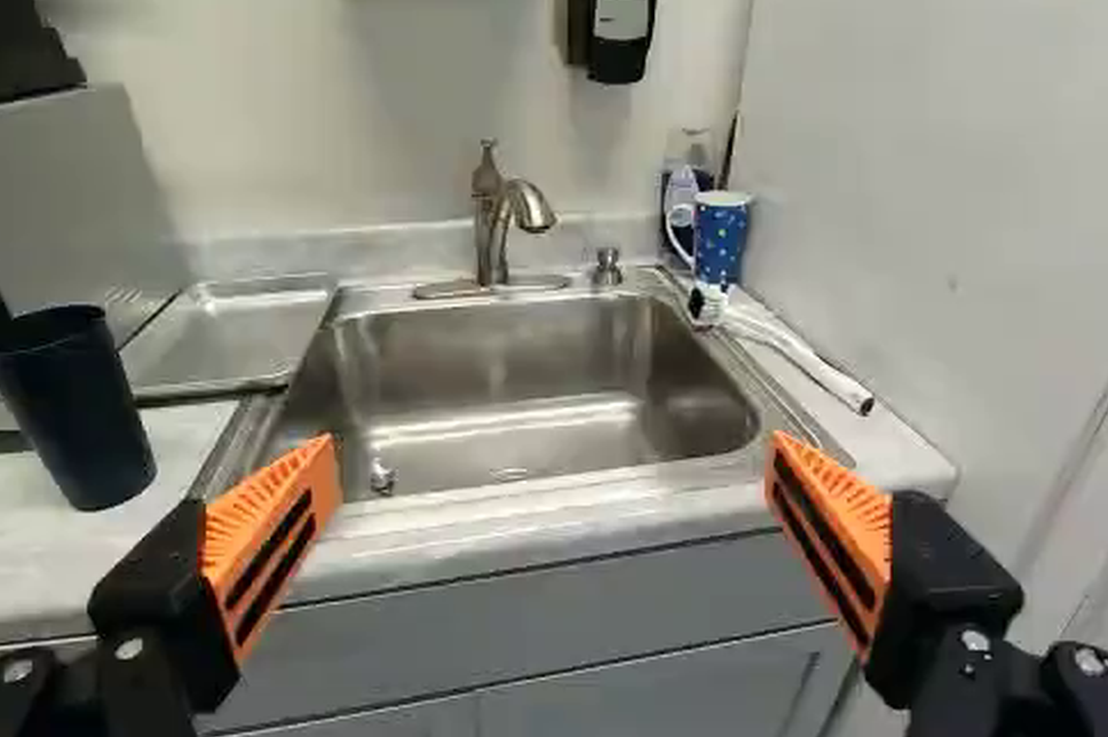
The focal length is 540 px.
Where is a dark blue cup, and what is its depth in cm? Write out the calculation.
Position in the image: (65, 417)
Opposite edges: (31, 311), (103, 509)
Apparent size = sqrt((103 - 31)^2 + (509 - 311)^2) = 211 px
Actual size: about 17.4 cm
Depth = focal length * actual size / apparent size = 540 * 17.4 / 211 = 44.5 cm
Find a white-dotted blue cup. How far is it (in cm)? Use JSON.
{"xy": [719, 239], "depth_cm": 79.0}
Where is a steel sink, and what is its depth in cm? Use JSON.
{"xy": [527, 406], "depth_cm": 85.2}
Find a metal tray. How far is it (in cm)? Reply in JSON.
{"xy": [225, 342], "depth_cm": 69.4}
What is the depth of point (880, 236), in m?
0.559
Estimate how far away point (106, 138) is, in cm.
63.6
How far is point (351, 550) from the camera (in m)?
0.421
